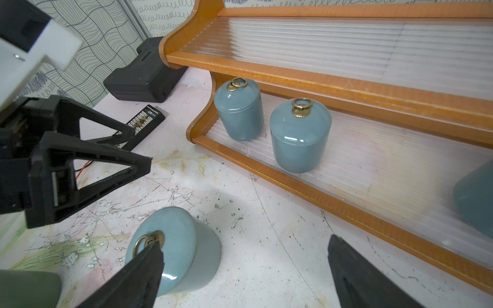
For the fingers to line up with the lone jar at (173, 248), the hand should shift 7 centimetres to the left.
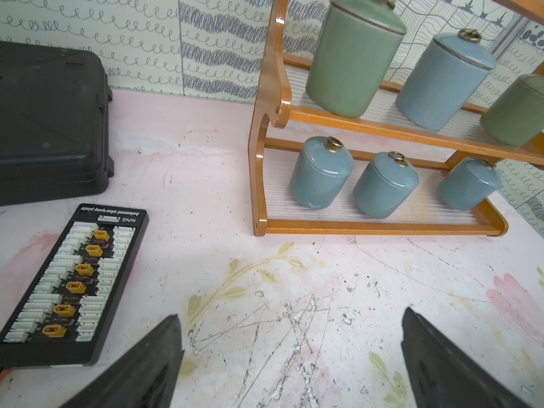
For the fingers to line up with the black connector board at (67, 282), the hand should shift 21 centimetres to the left.
